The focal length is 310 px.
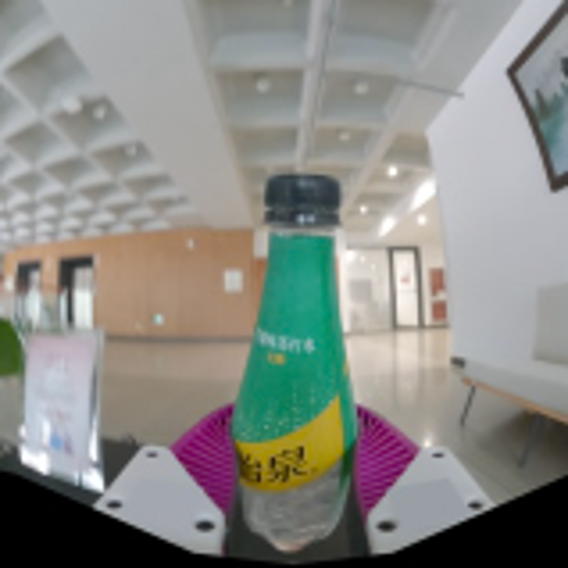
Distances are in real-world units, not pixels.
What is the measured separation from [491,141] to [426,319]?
5.765 m

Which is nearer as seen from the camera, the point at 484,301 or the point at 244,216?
the point at 484,301

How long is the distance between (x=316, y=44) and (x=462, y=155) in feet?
6.175

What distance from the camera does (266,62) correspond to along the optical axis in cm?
239.1

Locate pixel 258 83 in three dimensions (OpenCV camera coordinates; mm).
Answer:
(-292, -2201, 2930)

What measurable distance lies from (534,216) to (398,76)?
6.319 ft

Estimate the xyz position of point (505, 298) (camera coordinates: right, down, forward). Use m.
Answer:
(1.947, 0.131, 2.246)

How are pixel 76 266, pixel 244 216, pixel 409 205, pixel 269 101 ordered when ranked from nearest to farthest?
pixel 269 101
pixel 409 205
pixel 244 216
pixel 76 266

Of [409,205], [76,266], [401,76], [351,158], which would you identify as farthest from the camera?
[76,266]

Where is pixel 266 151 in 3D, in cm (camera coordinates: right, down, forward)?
(-28.5, -203.5, 452.1)

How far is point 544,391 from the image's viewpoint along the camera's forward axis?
84.0 cm

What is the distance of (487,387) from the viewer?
1.300 meters

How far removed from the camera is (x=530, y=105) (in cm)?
146.6

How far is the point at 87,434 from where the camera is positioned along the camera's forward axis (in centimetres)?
46.6

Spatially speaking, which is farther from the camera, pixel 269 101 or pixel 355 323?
pixel 355 323

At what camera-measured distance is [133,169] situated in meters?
4.414

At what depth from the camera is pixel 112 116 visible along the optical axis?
3290mm

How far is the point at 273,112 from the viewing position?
3.417 meters

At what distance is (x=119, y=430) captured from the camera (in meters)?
1.580

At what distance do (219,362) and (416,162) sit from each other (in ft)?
14.566

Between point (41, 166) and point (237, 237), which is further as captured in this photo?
point (237, 237)

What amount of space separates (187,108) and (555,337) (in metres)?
3.807

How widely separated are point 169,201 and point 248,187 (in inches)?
73.92
